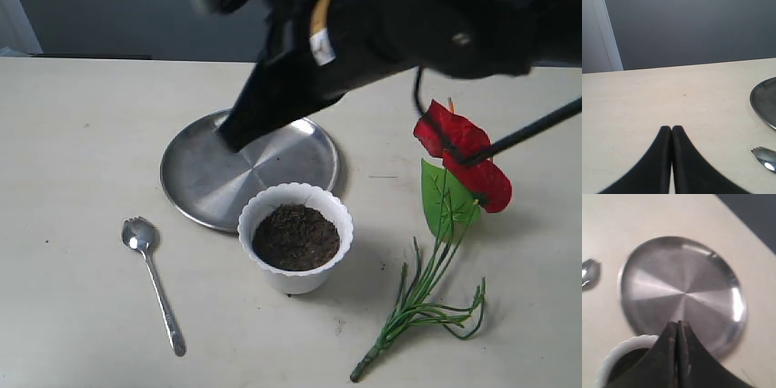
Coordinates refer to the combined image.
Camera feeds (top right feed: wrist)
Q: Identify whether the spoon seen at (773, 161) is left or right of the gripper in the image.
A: It's right for the spoon seen at (773, 161).
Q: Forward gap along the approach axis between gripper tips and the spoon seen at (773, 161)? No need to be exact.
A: 16 centimetres.
